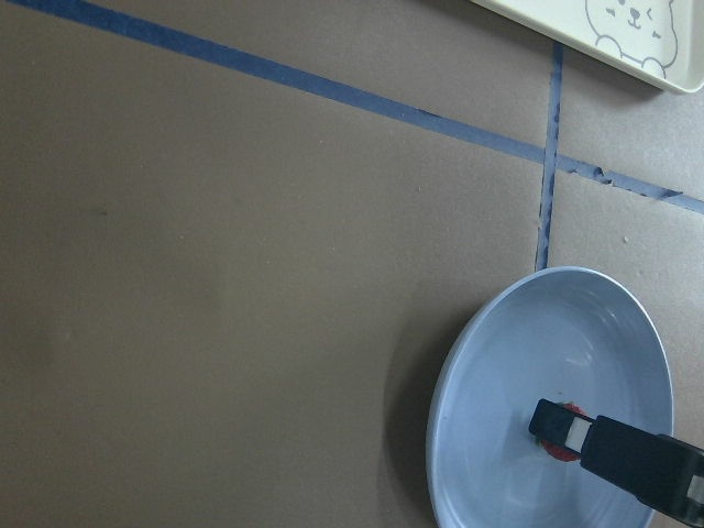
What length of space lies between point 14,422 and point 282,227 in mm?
139

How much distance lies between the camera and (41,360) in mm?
207

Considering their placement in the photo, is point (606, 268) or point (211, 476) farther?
point (606, 268)

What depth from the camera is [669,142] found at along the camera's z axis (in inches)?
15.55

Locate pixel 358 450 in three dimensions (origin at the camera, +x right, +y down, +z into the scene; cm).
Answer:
(0.3, 9.7, 27.1)

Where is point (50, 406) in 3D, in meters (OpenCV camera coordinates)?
(-0.123, 0.057, 0.208)

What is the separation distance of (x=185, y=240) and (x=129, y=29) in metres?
0.10

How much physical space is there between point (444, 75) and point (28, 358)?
0.841 feet

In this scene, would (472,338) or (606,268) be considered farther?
(606,268)

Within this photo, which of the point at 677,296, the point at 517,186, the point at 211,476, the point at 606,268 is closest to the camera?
the point at 211,476

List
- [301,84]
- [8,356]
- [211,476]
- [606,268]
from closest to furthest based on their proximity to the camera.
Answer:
[8,356], [211,476], [301,84], [606,268]

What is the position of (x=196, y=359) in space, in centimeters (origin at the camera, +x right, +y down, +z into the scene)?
(-7.2, 4.2, 23.5)

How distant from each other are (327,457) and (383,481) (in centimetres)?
3.8

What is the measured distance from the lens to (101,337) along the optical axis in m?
0.22

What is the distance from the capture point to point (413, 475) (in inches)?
11.24

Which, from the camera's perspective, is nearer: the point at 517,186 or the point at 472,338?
the point at 472,338

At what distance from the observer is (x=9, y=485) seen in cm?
20.1

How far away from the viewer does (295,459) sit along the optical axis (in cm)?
25.5

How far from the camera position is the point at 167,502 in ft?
0.75

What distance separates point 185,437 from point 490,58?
274mm

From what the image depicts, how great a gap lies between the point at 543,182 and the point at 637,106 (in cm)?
11.6

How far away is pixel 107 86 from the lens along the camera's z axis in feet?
0.72

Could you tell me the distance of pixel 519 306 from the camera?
311 mm
